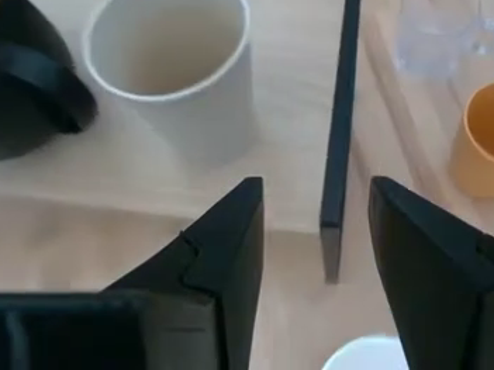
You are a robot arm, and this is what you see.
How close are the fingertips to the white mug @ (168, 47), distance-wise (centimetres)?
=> 18.1 cm
